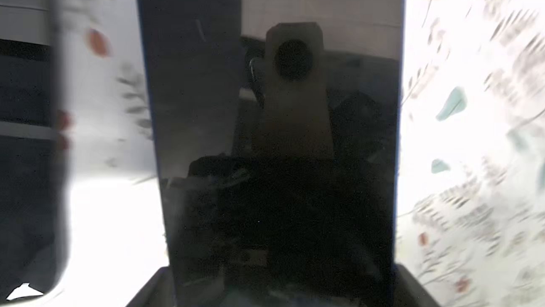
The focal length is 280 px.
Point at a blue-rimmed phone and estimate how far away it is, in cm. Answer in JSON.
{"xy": [268, 86], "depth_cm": 7.2}
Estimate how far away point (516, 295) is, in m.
0.244
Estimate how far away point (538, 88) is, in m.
0.214
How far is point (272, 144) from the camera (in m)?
0.075
